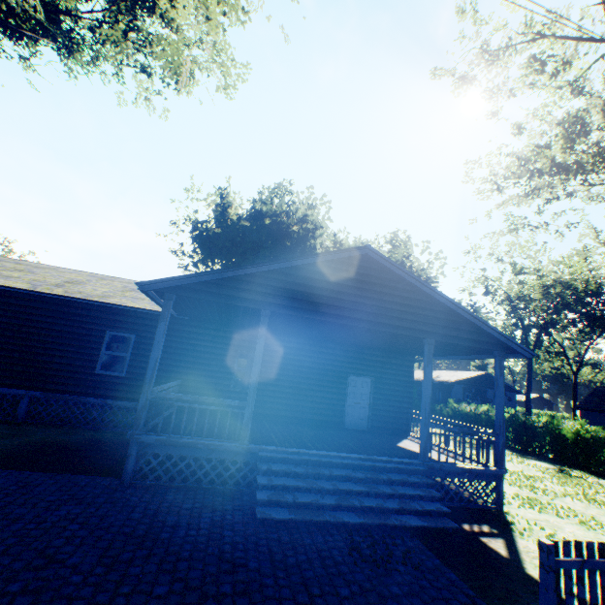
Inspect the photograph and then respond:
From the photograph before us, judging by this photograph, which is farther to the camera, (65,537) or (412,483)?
(412,483)

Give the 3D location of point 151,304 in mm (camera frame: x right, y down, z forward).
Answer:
(-5831, 101, 11991)

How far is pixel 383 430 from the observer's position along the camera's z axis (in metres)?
13.6

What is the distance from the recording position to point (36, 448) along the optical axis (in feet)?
28.0

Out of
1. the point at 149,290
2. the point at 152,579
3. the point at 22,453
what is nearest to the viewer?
the point at 152,579

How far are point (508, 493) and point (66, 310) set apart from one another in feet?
56.2

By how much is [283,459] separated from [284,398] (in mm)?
5078

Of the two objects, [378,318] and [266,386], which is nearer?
[378,318]

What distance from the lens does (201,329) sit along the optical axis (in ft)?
41.8

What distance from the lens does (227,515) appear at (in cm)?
626

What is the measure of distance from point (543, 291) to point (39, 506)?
157ft

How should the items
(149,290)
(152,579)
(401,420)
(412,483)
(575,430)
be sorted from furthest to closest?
(575,430), (401,420), (412,483), (149,290), (152,579)

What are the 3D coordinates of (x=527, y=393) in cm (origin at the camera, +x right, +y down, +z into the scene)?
(3193, 1287, 4405)

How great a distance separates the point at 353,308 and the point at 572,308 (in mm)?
46902

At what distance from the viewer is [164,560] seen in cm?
461

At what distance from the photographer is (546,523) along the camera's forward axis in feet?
27.3

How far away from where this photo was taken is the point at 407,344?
1116 cm

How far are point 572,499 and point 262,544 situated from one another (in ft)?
38.2

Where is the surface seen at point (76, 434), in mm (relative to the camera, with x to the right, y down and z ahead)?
(-7511, 4395, 10312)

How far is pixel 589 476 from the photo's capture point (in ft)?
49.9

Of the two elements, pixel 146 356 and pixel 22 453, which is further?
pixel 146 356

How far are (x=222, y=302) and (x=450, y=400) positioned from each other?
88.7 ft

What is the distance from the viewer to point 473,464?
29.3 ft
